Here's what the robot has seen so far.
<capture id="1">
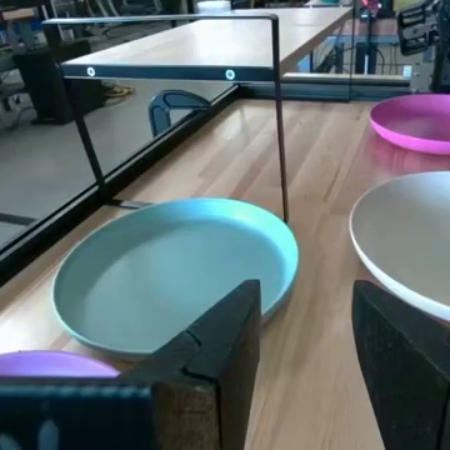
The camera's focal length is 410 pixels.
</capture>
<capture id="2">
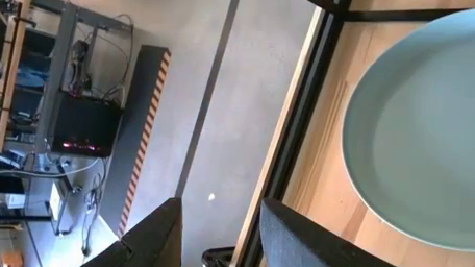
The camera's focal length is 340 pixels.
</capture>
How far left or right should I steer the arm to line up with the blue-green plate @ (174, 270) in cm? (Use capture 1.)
9.4 cm left.
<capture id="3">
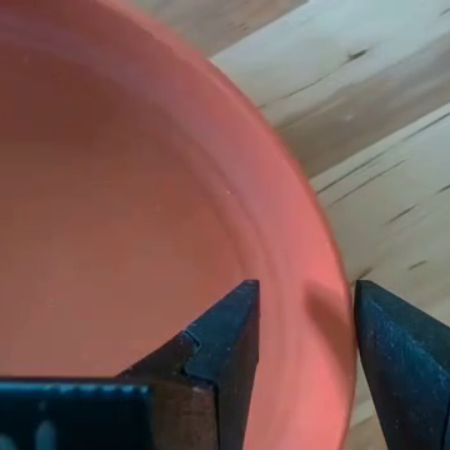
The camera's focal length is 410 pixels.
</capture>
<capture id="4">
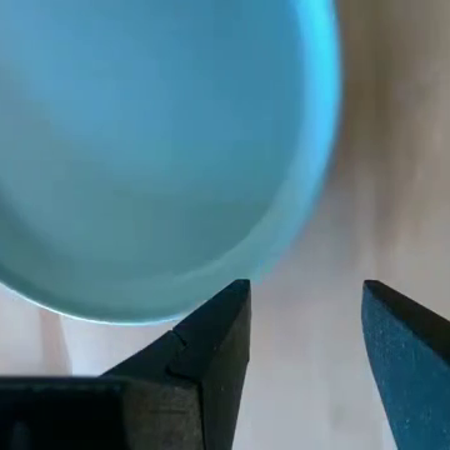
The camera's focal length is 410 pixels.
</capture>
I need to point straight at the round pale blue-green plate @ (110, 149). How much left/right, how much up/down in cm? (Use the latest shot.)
7.8 cm left / 2.9 cm up.
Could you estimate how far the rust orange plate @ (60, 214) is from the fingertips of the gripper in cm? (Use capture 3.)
Approximately 7.6 cm.
